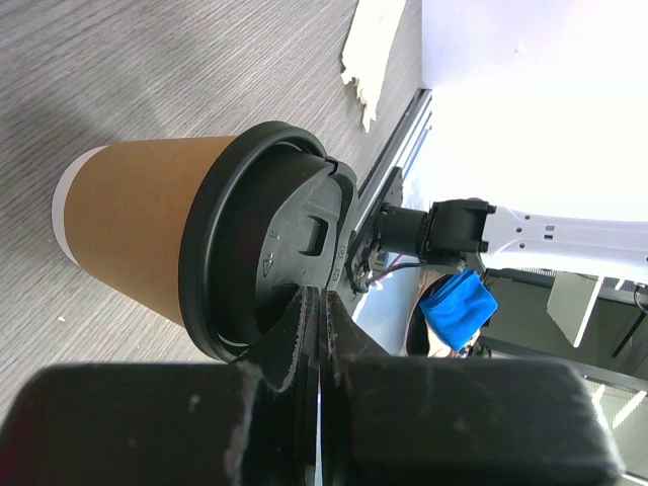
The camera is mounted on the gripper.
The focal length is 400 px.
1. Tell me the distance between the camera and point (x=77, y=67). In inches, please.
6.2
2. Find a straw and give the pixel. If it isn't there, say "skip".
skip
3. Of point (x=78, y=267) and point (x=627, y=47), which has the smaller depth?
point (x=78, y=267)
